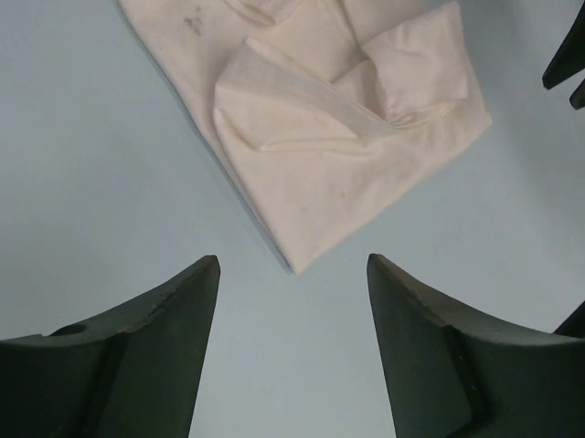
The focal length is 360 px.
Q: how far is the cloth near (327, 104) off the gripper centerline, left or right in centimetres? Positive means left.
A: -3.0
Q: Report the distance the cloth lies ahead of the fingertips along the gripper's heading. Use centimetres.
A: 17.1
